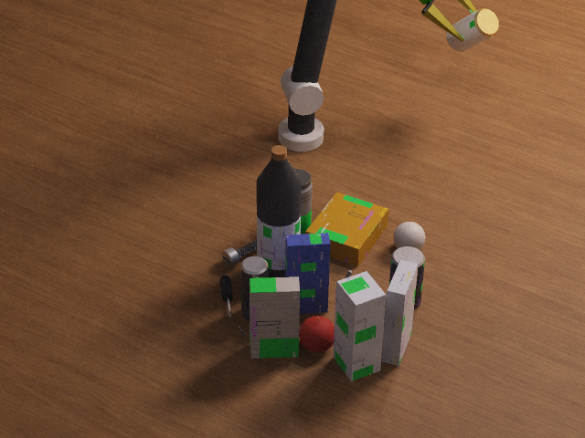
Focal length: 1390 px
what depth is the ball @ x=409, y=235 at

Roughly 2.86 m.

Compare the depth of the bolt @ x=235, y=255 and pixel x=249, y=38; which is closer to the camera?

The bolt @ x=235, y=255.

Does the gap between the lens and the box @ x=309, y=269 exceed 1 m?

Yes.

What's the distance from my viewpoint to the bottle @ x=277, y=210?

Roughly 2.70 m.

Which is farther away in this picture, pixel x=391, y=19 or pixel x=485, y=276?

Pixel x=391, y=19.

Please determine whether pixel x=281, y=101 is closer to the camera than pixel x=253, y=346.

No.

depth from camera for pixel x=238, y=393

Roughly 2.60 m.

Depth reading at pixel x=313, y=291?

Roughly 2.73 m.

